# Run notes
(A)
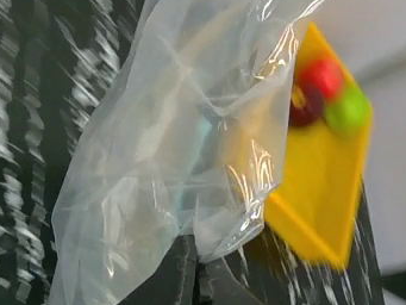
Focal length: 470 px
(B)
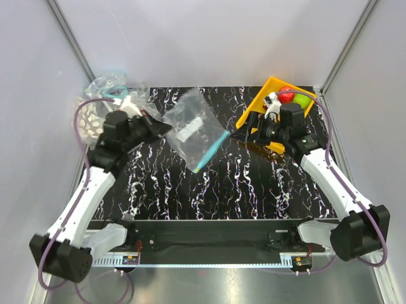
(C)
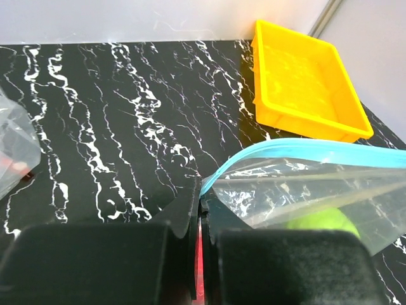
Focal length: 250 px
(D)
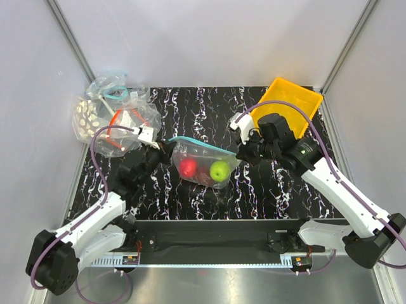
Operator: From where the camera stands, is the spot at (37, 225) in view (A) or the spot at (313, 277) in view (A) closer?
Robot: The spot at (37, 225) in view (A)
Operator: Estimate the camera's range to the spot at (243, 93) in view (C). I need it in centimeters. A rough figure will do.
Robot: 57 centimetres
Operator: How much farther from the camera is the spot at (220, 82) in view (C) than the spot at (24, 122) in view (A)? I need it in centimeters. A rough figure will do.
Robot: 11 centimetres
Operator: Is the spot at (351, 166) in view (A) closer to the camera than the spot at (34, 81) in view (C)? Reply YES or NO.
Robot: NO
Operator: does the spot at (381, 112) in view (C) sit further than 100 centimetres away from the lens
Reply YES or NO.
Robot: NO
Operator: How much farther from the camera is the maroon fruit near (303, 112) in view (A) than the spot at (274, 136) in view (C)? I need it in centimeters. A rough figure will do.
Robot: 22 centimetres
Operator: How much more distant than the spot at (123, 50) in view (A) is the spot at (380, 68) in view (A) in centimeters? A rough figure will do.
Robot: 41 centimetres
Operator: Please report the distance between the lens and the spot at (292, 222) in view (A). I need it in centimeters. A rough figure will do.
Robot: 63 centimetres
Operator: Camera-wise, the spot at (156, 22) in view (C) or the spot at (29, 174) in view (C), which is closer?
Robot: The spot at (29, 174) in view (C)
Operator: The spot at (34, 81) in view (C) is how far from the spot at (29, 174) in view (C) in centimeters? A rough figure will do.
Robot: 19 centimetres
